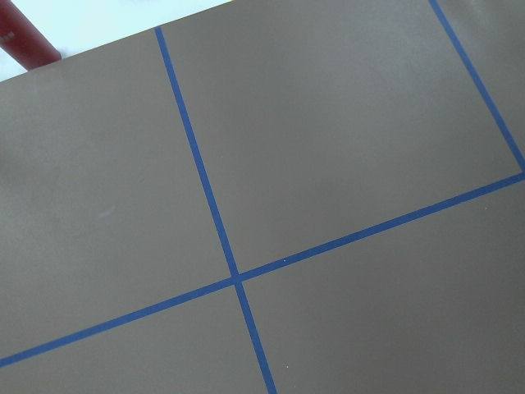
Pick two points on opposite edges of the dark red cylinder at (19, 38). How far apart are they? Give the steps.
Real size ≈ 6.1 cm
Edges: (6, 51), (34, 25)
Apparent size = sqrt((34 - 6)^2 + (51 - 25)^2) = 38 px
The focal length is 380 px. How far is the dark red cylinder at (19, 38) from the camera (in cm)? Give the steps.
Depth = focal length * real size / apparent size = 380 * 6.1 / 38 = 61.0 cm
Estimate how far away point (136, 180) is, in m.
0.53
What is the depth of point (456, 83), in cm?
52.7
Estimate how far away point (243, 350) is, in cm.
46.5
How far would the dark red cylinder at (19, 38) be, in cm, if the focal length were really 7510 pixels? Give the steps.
Depth = focal length * real size / apparent size = 7510 * 6.1 / 38 = 1205.6 cm
